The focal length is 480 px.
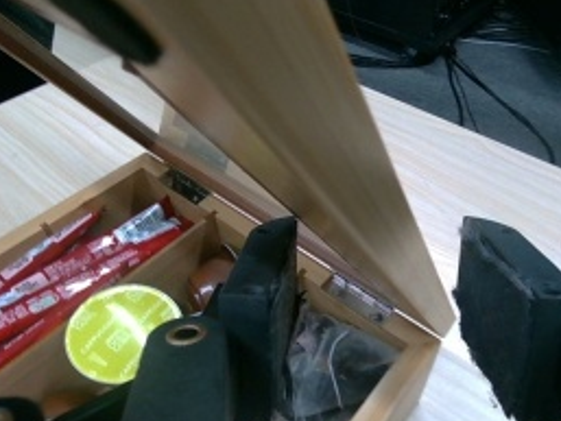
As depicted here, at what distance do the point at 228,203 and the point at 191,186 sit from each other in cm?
3.2

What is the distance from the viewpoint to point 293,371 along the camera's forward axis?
22.8 cm

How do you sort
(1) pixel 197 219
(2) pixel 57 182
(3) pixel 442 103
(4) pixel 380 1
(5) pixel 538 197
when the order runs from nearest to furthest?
(1) pixel 197 219
(5) pixel 538 197
(2) pixel 57 182
(3) pixel 442 103
(4) pixel 380 1

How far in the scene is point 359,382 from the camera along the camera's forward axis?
223 millimetres

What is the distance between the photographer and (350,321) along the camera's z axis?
0.799 ft

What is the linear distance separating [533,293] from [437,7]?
1.785 meters

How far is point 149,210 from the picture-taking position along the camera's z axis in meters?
0.308

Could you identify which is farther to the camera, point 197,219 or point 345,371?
point 197,219

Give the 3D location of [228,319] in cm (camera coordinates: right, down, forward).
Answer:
(-0.8, 1.6, 7.1)

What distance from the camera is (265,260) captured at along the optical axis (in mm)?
80

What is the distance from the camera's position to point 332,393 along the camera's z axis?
0.223 m

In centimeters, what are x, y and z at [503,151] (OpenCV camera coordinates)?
(21.2, -5.6, 43.0)

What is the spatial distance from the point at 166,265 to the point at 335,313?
0.100 m

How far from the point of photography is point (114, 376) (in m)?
0.223

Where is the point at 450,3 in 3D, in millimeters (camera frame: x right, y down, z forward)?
(626, -764, 1694)

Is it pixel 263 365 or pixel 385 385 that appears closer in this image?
pixel 263 365

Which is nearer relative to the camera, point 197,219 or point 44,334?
point 44,334

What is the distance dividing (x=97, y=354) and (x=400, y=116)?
1.185ft

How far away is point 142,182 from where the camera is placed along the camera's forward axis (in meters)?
0.326

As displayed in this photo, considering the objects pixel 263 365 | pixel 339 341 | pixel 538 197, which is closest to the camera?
pixel 263 365

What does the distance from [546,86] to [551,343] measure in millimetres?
1857

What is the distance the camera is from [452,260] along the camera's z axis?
1.130 feet

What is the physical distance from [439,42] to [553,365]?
1836 millimetres
